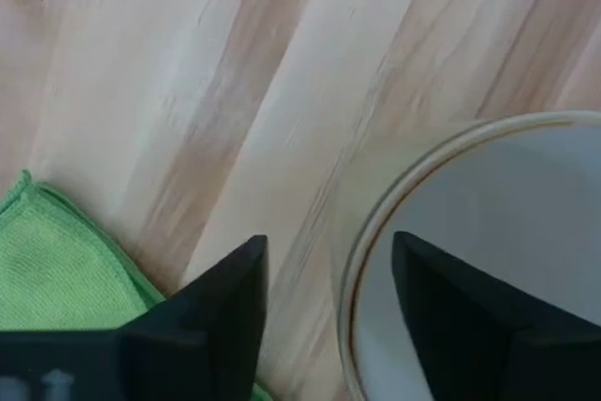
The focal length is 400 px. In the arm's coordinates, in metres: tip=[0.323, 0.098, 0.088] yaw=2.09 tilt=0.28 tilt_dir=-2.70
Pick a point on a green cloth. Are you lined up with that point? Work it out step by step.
Green cloth: pixel (36, 274)
Going straight down, the gripper lands at: (328, 251)
Gap right in the picture ≈ -0.131 m
Gap up in the picture ≈ -0.031 m
Picture right, in the arm's axes = (cos(yaw), sin(yaw)) = (cos(2.09), sin(2.09)) = (-0.496, 0.868)
Picture up, in the arm's axes = (-sin(yaw), cos(yaw)) = (-0.868, -0.496)
Move = gap right * picture right + gap up * picture up = -0.131 * (-0.496, 0.868) + (-0.031) * (-0.868, -0.496) = (0.092, -0.098) m
Goal = tip + move = (0.323, 0.098) + (0.092, -0.098) = (0.415, 0.000) m
Distance to move = sqrt(0.092^2 + (-0.098)^2) = 0.134 m
Lined up (within 0.02 m)? 0.134 >= 0.02, so no
